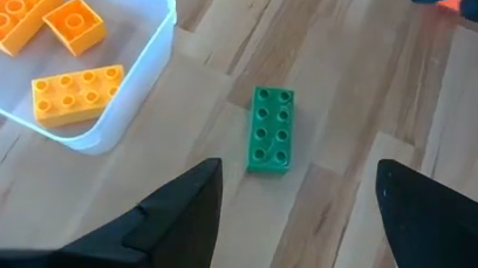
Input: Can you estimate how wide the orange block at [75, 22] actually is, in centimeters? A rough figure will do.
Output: I'd put it at 3 cm.
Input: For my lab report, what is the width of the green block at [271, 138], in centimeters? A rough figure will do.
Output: The green block at [271, 138]: about 3 cm.
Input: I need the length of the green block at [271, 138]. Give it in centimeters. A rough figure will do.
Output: It's about 7 cm long.
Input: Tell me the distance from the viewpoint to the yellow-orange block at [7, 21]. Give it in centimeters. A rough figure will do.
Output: 28 cm from the camera.
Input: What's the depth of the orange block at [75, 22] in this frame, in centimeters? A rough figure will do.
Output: Roughly 30 cm from the viewpoint.
